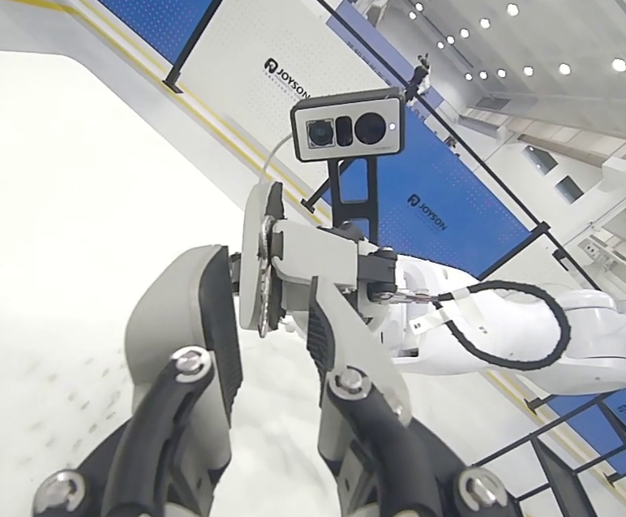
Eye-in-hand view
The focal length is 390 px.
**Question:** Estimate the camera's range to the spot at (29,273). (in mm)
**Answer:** 269

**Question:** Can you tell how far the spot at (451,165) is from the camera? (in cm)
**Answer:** 311.3

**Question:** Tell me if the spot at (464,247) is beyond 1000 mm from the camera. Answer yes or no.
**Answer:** yes

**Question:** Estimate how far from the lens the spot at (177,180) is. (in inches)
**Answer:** 21.5

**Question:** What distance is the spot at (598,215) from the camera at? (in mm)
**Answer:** 5953

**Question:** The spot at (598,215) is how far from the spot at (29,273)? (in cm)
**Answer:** 723.7

